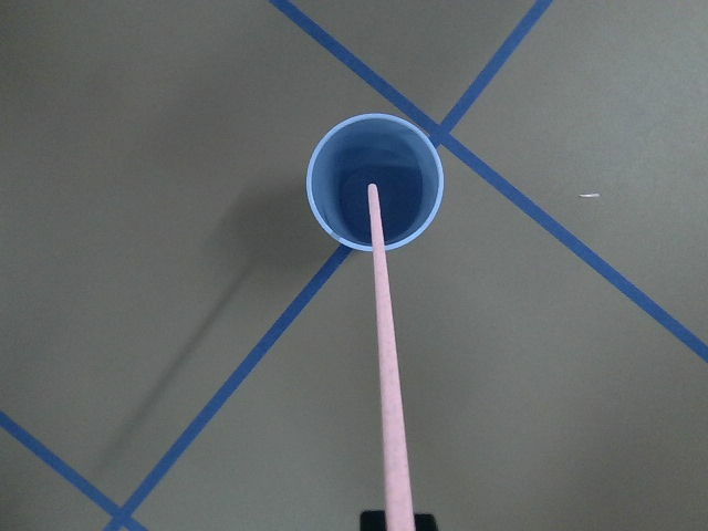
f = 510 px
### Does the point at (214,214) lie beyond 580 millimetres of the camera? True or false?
false

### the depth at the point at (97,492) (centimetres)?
Roughly 41.1 centimetres from the viewpoint.

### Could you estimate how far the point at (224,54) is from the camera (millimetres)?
I'd say 398 millimetres.

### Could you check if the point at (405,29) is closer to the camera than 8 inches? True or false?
false

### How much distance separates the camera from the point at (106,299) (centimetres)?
40.6 centimetres.

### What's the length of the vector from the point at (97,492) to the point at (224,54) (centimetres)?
About 36.3 centimetres, straight-line.

